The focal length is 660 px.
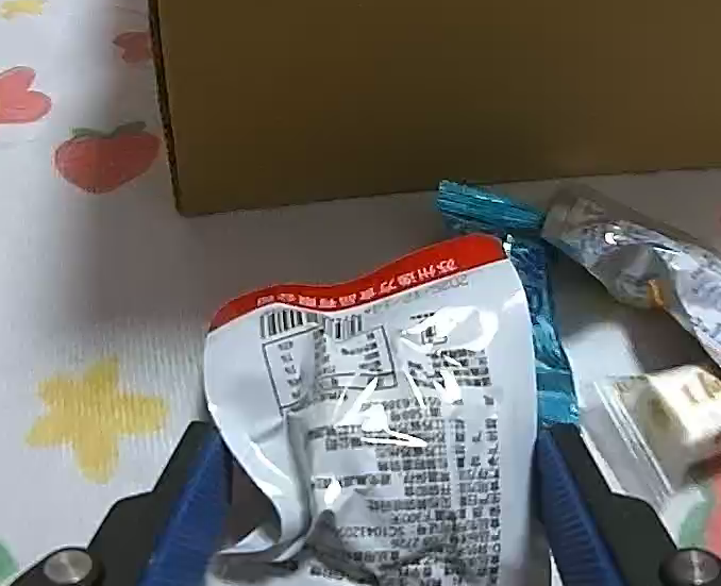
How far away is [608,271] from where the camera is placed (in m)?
0.161

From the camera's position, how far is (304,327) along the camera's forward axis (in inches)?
5.10

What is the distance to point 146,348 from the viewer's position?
15.2 cm

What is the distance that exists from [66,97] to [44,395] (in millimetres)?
127

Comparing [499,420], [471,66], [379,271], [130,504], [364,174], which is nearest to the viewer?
[130,504]

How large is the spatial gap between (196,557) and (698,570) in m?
0.074

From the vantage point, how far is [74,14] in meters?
0.261

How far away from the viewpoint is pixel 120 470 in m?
0.131

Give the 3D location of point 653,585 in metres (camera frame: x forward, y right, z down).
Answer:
(0.072, 0.037, 0.038)

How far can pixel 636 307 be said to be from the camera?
17.3 cm

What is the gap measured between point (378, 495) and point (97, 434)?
0.226 feet

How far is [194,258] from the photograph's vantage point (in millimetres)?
171

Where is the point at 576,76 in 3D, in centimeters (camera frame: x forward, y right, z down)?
(17.0, 6.1, -6.1)

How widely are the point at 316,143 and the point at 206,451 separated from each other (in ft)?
0.305

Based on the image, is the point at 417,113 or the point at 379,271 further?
the point at 417,113

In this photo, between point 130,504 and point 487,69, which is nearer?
point 130,504

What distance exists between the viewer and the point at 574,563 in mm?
91

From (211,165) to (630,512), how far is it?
131mm

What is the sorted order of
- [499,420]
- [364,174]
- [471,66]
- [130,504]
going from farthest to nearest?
[364,174]
[471,66]
[499,420]
[130,504]

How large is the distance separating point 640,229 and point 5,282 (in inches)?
7.03

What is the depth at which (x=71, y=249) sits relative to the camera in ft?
0.557

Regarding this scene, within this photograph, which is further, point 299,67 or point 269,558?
point 299,67

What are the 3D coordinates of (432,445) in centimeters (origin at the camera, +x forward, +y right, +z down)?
(11.0, 1.2, 2.6)
